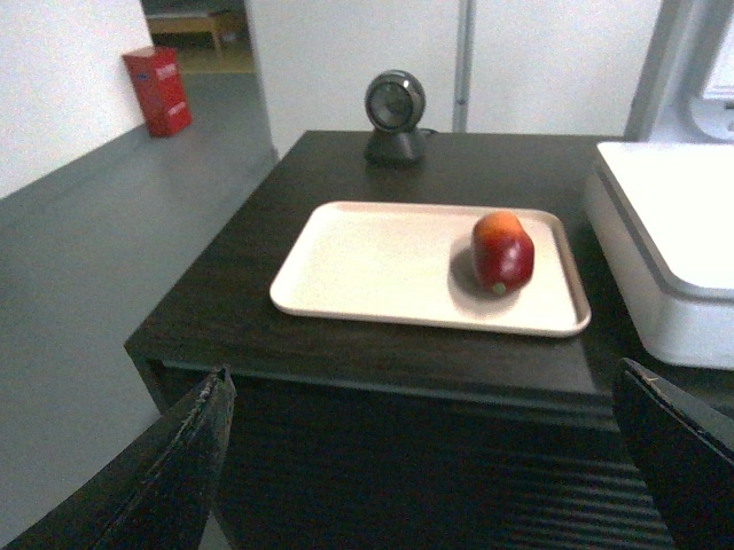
<question>How far should the hand move laterally to line up with the mango? Measure in inches. No need to be exact. Use a full sentence.</question>
<answer>The side offset from the fingertips to the mango works out to 4in right.</answer>
<question>Forward gap along the gripper's pointing direction between gripper tips and the mango? Measure in inches. No need to be exact. Use a full sentence.</question>
<answer>Along the gripper's pointing direction, the mango lies ahead of the fingertips by 12in.</answer>
<question>Ignoring left-right and up-down, how far ahead of the fingers along the gripper's axis is the tray? Measure in inches. No need to be exact. Use a full sentence.</question>
<answer>The gripper's remaining advance to be level with the tray is 15in.</answer>
